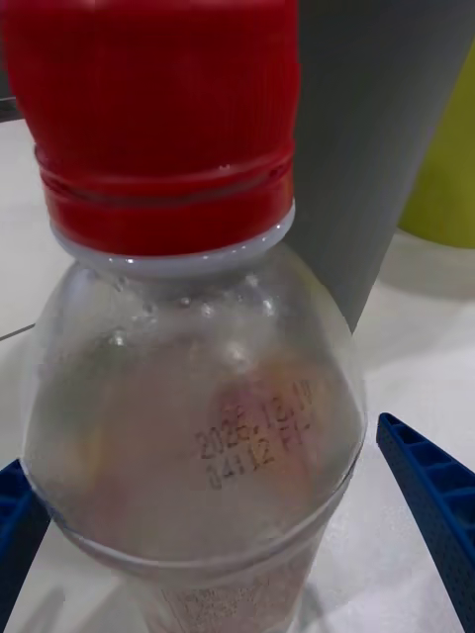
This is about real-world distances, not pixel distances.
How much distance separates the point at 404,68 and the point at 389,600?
0.701 feet

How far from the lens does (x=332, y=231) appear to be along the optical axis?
0.17 metres

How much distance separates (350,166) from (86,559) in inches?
8.34

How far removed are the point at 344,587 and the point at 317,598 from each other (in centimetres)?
1.4

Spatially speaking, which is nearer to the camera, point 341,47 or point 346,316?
point 341,47

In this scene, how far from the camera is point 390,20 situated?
113 mm

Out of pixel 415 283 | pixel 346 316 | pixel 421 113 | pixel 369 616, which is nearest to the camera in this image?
pixel 421 113

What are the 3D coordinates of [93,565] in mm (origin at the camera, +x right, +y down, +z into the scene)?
(-68, 118, 184)

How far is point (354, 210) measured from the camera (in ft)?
0.53

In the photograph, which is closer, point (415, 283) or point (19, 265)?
point (415, 283)

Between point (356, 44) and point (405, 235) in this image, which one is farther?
point (405, 235)

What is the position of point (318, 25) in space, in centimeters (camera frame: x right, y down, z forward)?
(2.3, -8.3, 10.9)

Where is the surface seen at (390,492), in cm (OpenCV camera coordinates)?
(8.3, 9.3, 20.7)

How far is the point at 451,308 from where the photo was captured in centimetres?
31.6

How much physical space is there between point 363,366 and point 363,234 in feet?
0.40

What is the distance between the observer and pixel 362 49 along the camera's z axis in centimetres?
11.7

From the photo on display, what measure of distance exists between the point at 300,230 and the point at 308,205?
1.1 centimetres

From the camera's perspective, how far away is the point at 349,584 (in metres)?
0.18

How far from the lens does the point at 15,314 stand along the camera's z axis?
1.034ft

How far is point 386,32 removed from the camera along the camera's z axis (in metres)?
0.12

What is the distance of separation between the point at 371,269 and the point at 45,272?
291 millimetres

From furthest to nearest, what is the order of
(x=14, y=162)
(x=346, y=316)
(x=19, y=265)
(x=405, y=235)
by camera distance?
(x=14, y=162) → (x=405, y=235) → (x=19, y=265) → (x=346, y=316)

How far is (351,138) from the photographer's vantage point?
0.14m
